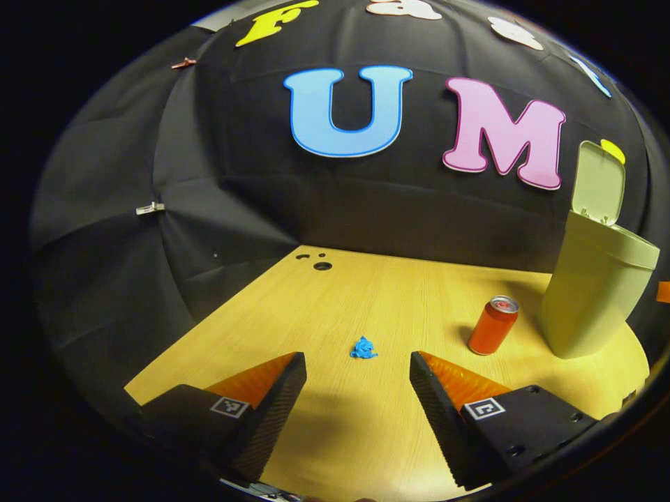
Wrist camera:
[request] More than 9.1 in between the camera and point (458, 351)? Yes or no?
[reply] yes
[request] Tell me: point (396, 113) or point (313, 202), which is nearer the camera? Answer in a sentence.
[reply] Point (396, 113) is nearer.
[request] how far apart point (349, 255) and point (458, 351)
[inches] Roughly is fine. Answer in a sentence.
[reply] I'd say 19 in.
